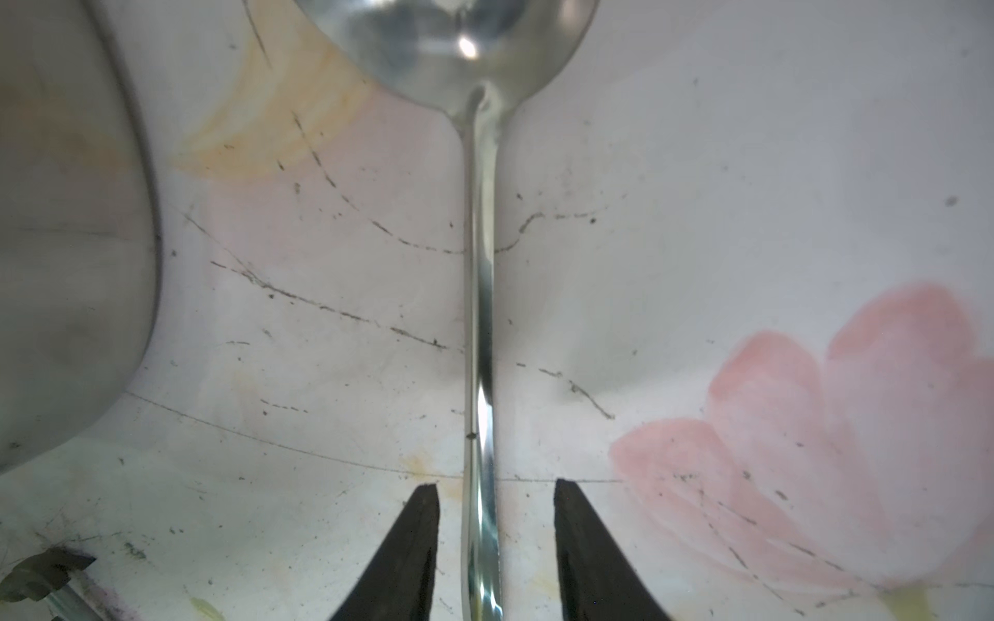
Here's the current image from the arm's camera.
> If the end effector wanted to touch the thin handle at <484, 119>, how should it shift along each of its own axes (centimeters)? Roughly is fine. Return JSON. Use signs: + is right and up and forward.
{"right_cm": 0, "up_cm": 9, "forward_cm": 4}
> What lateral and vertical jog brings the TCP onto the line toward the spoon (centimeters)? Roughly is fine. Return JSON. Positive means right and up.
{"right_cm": -1, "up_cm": 10}
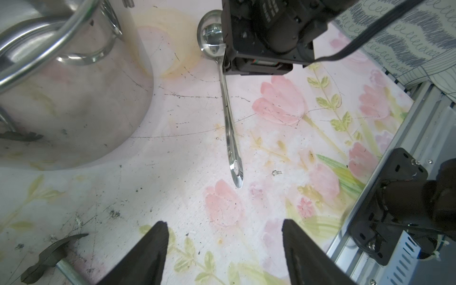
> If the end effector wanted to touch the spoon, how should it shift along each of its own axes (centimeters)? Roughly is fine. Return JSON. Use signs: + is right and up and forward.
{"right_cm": -3, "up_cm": 11, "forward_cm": 28}
